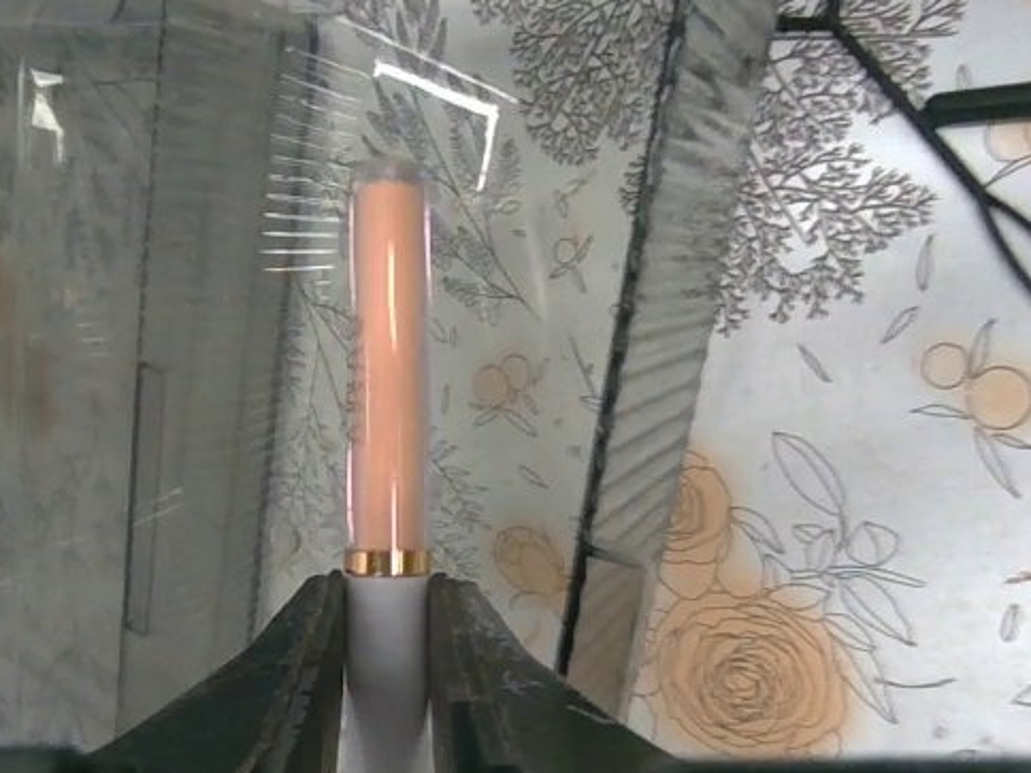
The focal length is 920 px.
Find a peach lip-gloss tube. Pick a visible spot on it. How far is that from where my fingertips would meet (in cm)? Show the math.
Where the fingertips would meet: pixel (397, 602), depth ≈ 14.9 cm
Peach lip-gloss tube: pixel (390, 269), depth ≈ 14.2 cm
Forward = object depth - fingertip depth = 14.2 - 14.9 = -0.7 cm
Right of the fingertips ≈ -0.1 cm
Down from the fingertips ≈ -5.2 cm
Total distance = sqrt(forward^2 + right^2 + down^2) = sqrt((-0.7)^2 + (-0.1)^2 + (-5.2)^2) = 5.2 cm
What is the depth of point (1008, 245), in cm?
16.2
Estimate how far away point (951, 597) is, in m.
0.177
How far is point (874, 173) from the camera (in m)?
0.172
